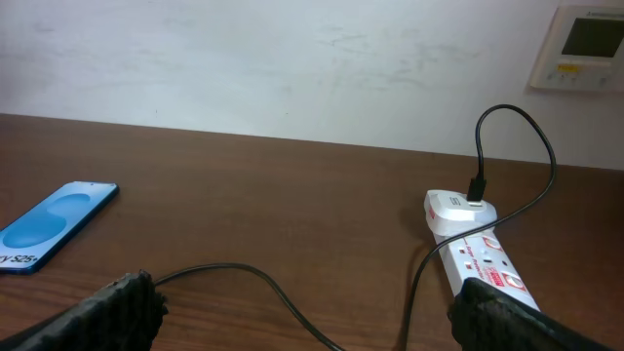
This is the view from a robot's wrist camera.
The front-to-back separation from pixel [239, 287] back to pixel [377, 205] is 5.6 inches.
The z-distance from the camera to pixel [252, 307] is 11.3 inches.
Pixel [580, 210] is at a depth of 18.7 inches.
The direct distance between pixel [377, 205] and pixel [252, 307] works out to 9.2 inches.
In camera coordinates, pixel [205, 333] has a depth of 10.3 inches.
